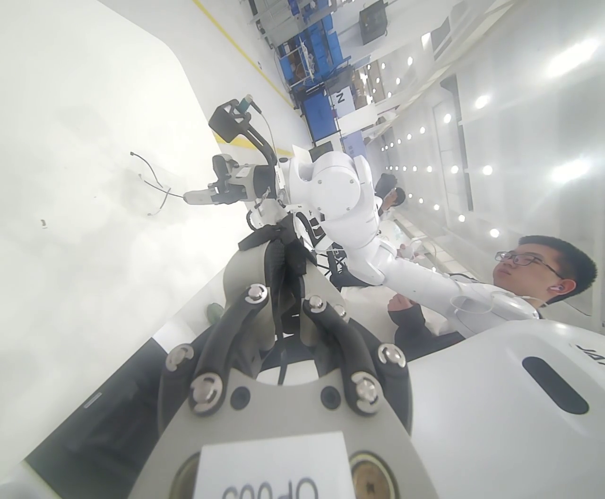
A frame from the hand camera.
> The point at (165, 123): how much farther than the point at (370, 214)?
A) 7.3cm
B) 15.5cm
B
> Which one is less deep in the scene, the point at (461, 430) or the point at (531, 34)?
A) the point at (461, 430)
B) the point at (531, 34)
A
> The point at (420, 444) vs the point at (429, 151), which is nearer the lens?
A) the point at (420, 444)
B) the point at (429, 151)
A
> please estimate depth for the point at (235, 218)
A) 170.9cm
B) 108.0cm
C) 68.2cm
C
